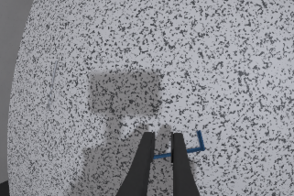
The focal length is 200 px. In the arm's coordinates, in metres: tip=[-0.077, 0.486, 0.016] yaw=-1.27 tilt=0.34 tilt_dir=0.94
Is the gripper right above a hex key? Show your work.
Hex key: at (190, 150)
Going straight down, the gripper lands at: (173, 127)
Gap right in the image ≈ 0.018 m
Gap up in the image ≈ -0.020 m
Image right, in the arm's axes = (cos(yaw), sin(yaw)) = (cos(-1.27), sin(-1.27)) = (0.296, -0.955)
Image up, in the arm's axes = (-sin(yaw), cos(yaw)) = (0.955, 0.296)
Move = gap right * image right + gap up * image up = 0.018 * (0.296, -0.955) + (-0.020) * (0.955, 0.296) = (-0.014, -0.023) m
Target = tip + move = (-0.077, 0.486) + (-0.014, -0.023) = (-0.091, 0.463) m
Distance to move = sqrt((-0.014)^2 + (-0.023)^2) = 0.027 m
Lined up (within 0.02 m)? 0.027 >= 0.02, so no
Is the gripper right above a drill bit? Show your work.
Drill bit: at (52, 82)
Going straight down, the gripper lands at: (173, 127)
Gap right in the image ≈ -0.144 m
Gap up in the image ≈ 0.041 m
Image right, in the arm's axes = (cos(yaw), sin(yaw)) = (cos(-1.27), sin(-1.27)) = (0.296, -0.955)
Image up, in the arm's axes = (-sin(yaw), cos(yaw)) = (0.955, 0.296)
Move = gap right * image right + gap up * image up = -0.144 * (0.296, -0.955) + 0.041 * (0.955, 0.296) = (-0.003, 0.150) m
Target = tip + move = (-0.077, 0.486) + (-0.003, 0.150) = (-0.080, 0.636) m
Distance to move = sqrt((-0.003)^2 + 0.150^2) = 0.150 m
Lined up (within 0.02 m)? 0.150 >= 0.02, so no
